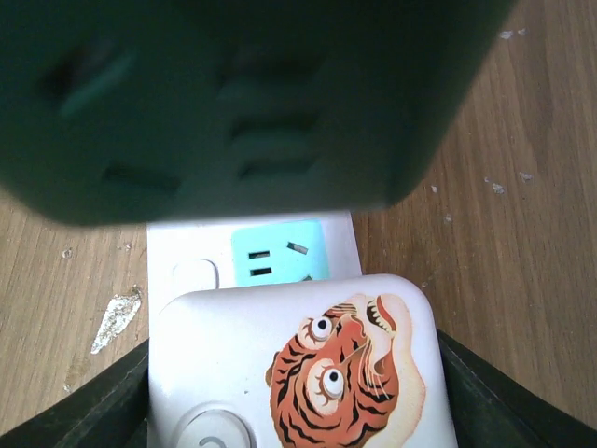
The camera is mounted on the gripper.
<question>Give me the depth of the white button at (193, 276). Reply in plain English.</question>
<answer>The camera's distance to the white button at (193, 276) comes out to 13.0 cm.</answer>
<question>Between the white button at (193, 276) and the white plug at (308, 363), what's the distance? Reply in plain English.</question>
<answer>The white button at (193, 276) and the white plug at (308, 363) are 7.6 cm apart.</answer>
<question>the spot at (541, 365) or the white plug at (308, 363) nearer to camera
Reply in plain English.</question>
<answer>Between the spot at (541, 365) and the white plug at (308, 363), the one closer to the camera is the white plug at (308, 363).</answer>
<question>How far away from the viewer does the spot at (578, 302) sit? Reply in plain English.</question>
<answer>In camera coordinates, the spot at (578, 302) has a depth of 15.4 cm.</answer>
